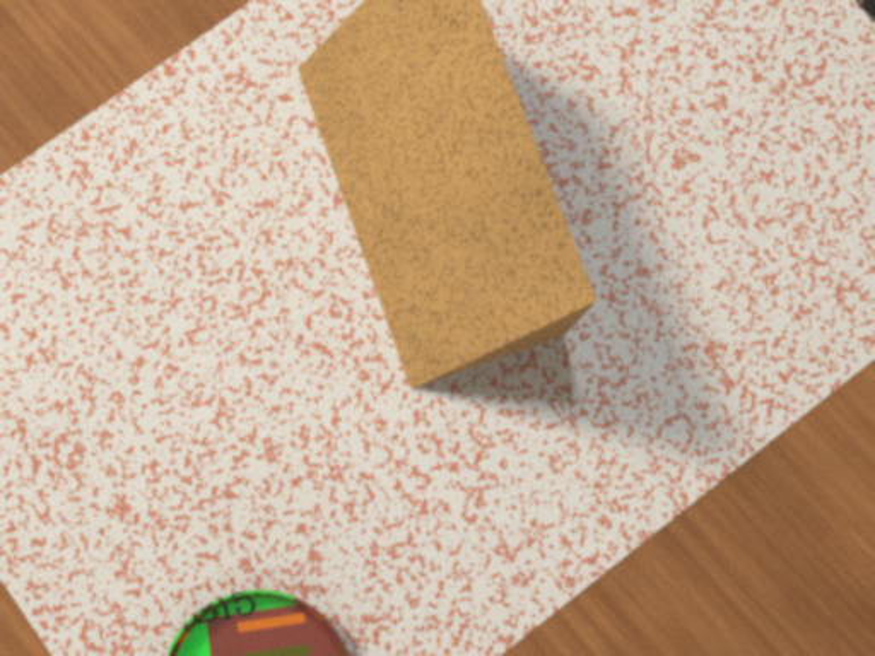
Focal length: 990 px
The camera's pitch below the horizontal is 82°.
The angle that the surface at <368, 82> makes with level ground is 50°.
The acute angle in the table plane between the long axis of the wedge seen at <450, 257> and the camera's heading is 21°.
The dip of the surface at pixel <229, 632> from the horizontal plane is 0°.
